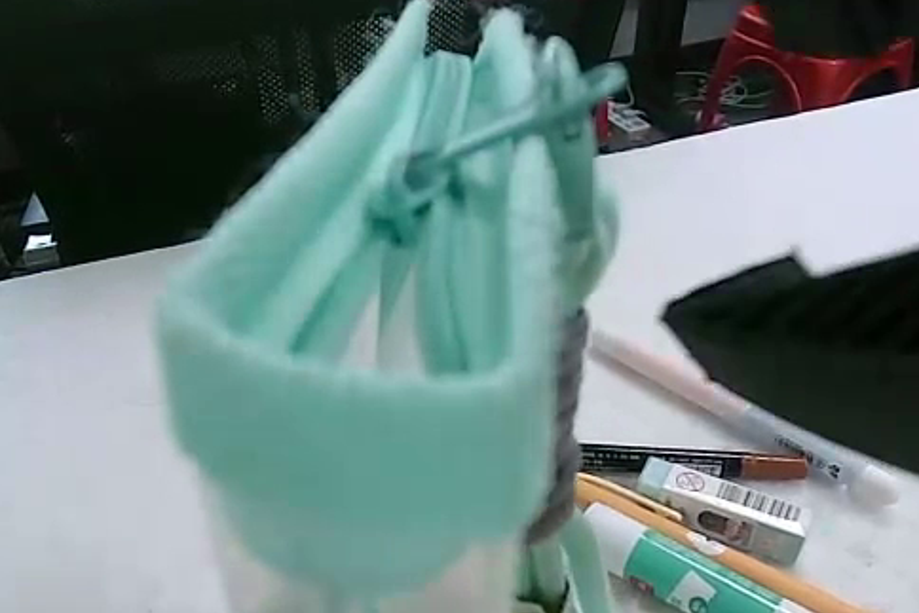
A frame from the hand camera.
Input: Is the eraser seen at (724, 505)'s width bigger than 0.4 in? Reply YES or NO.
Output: YES
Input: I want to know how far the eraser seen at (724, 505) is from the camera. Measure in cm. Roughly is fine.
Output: ~30 cm
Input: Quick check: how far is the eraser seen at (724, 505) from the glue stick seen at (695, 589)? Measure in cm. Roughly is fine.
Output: ~4 cm
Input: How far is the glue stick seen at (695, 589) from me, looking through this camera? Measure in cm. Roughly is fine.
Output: ~27 cm
